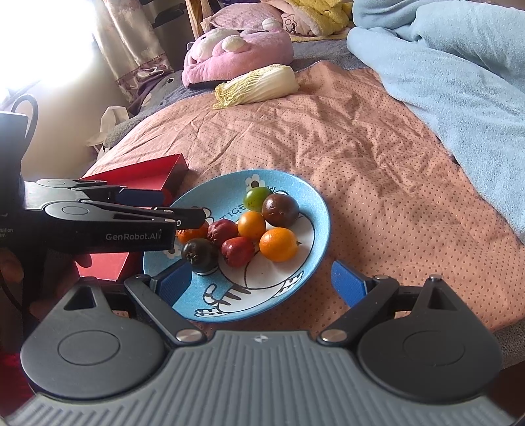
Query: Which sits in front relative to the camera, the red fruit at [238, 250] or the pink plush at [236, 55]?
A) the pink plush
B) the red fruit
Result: B
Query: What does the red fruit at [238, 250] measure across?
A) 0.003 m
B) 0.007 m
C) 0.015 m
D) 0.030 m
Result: D
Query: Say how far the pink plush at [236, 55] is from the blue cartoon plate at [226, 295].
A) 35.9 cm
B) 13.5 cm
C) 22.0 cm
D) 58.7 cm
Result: D
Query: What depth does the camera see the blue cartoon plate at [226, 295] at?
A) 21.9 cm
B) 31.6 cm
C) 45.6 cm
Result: A
